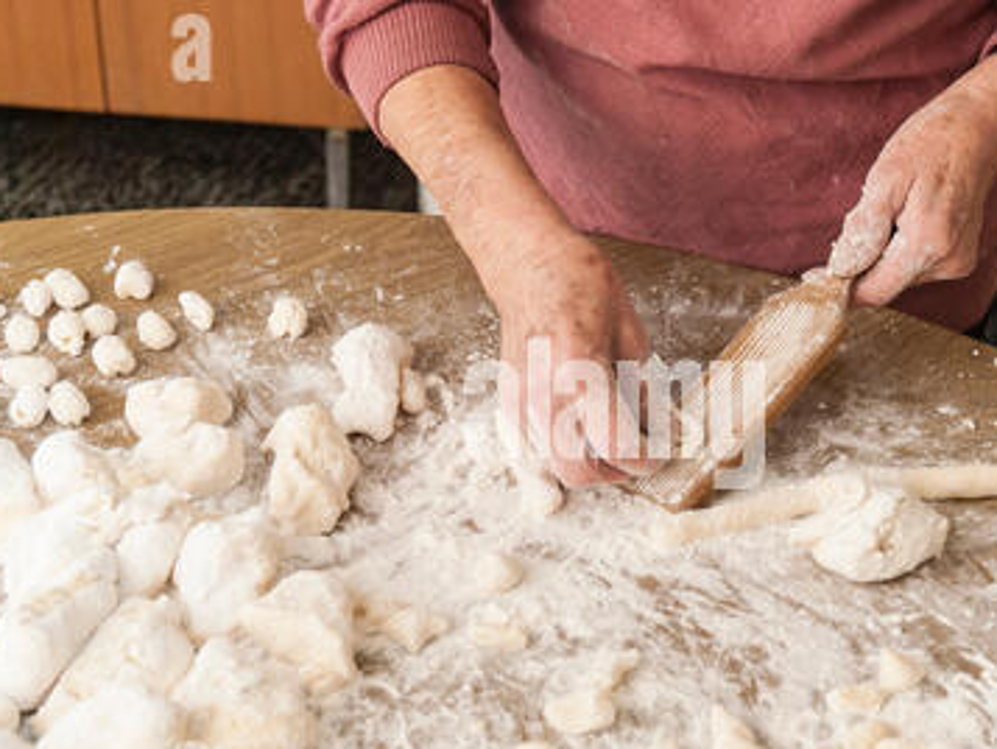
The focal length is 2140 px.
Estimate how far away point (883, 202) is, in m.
1.200
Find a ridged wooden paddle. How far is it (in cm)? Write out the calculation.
Position in the image: (786, 370)
Edge pixels: (657, 501), (839, 280)
Size in pixels = √((839 − 657)² + (501 − 280)²) = 286 px
Actual size ≈ 15.9 cm
Distance from the camera = focal length × actual size / size in pixels = 2140 × 15.9 / 286 = 119.0 cm
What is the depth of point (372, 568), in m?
1.113
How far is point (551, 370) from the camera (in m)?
1.114
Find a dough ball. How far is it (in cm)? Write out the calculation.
Position in the image: (124, 658)
Edge pixels: (32, 719), (180, 621)
Size in pixels = √((180 − 32)² + (719 − 621)²) = 178 px
Actual size ≈ 8.5 cm
Distance from the camera = focal length × actual size / size in pixels = 2140 × 8.5 / 178 = 102.2 cm
